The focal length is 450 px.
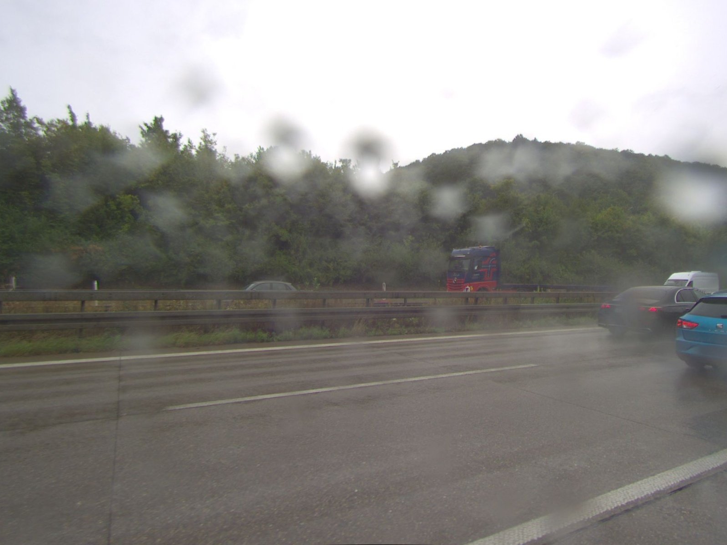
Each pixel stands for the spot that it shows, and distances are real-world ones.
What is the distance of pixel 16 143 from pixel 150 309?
29014 mm

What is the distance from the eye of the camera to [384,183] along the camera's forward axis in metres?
44.7

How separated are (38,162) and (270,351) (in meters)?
29.6

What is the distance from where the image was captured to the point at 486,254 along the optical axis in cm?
3012

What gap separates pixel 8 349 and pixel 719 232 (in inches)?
3510

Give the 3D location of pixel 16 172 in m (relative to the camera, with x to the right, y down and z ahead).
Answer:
(-23.87, -6.58, 31.88)

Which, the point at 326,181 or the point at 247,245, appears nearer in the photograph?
the point at 247,245

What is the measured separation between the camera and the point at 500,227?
168 ft

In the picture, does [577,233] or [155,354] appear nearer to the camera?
[155,354]

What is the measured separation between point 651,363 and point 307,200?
118 ft

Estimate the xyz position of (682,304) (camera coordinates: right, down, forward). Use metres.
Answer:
(4.67, 0.46, 6.35)

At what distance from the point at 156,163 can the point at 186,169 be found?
4379 mm

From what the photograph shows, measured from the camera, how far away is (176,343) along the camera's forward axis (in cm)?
948

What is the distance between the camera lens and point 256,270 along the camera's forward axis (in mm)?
35437

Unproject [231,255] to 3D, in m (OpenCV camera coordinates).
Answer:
(-10.23, -1.31, 35.35)

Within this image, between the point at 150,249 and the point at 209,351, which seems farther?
the point at 150,249

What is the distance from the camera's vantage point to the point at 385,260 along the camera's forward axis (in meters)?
41.2

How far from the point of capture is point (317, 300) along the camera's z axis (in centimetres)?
1266

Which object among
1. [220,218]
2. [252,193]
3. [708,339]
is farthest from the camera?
[252,193]

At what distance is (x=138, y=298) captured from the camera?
1091cm

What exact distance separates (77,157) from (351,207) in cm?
2225

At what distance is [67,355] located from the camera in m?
7.88

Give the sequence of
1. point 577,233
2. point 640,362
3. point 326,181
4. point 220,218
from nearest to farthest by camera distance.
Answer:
point 640,362
point 220,218
point 326,181
point 577,233
